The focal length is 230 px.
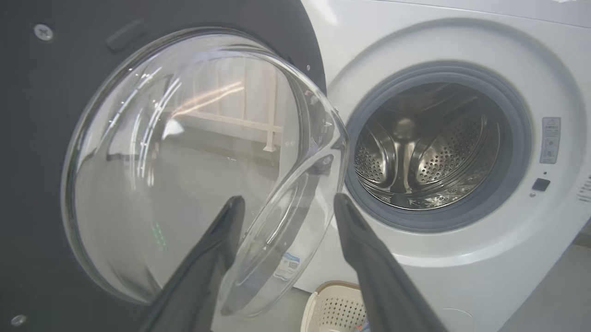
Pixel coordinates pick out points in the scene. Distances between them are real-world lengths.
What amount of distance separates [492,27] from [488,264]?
428mm

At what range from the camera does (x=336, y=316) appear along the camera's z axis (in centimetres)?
54.2

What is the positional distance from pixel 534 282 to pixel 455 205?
214 millimetres

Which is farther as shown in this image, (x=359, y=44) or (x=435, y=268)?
(x=435, y=268)

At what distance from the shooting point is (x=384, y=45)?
1.209 ft

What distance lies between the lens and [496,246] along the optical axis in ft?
1.412

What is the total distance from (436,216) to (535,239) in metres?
0.167

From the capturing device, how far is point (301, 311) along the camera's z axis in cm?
58.1

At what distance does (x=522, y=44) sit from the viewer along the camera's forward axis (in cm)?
31.2

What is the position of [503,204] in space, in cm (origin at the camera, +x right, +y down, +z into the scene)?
(38.4, 7.9, 41.1)

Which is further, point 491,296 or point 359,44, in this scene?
point 491,296

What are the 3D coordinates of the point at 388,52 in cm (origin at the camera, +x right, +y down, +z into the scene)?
(15.4, -17.9, 37.2)

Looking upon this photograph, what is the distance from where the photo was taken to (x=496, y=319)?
1.552 ft

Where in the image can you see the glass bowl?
[185, 161]

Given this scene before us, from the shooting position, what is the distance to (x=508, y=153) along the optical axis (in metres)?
0.382

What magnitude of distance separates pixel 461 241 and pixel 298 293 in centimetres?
41.8

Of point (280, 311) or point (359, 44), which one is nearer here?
point (359, 44)

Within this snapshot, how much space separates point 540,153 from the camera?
364 millimetres
